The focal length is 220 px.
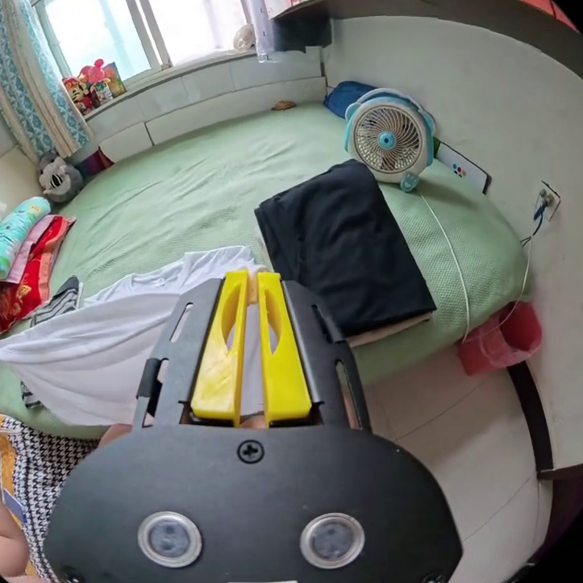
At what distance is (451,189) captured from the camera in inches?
23.44

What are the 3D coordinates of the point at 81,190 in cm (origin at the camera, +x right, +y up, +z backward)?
(-134.6, 64.9, -95.0)

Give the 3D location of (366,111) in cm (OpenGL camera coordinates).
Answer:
(23.1, 49.8, -50.2)

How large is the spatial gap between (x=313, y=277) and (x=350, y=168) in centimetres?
28.5

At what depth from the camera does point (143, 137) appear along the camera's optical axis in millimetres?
1046

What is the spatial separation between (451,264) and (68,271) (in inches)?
48.36

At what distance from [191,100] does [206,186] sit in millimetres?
904

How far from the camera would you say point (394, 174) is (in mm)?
587

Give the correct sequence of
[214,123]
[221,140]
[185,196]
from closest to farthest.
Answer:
[185,196]
[221,140]
[214,123]

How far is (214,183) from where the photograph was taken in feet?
2.408

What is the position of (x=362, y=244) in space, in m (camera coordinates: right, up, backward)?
(0.129, 0.082, -0.394)

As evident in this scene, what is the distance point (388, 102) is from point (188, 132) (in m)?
1.280

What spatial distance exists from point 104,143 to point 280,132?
1181mm

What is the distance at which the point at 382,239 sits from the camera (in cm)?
40.3

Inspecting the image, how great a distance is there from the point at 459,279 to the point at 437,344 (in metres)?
0.156

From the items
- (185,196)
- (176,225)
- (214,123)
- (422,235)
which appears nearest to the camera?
(422,235)

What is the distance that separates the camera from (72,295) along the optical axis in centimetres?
46.3

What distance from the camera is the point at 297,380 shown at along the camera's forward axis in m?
0.071

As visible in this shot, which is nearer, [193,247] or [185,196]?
[193,247]

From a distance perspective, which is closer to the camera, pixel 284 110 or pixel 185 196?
pixel 185 196

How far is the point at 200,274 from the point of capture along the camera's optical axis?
492 mm

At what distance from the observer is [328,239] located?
0.398 m

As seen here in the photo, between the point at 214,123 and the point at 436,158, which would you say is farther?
the point at 214,123
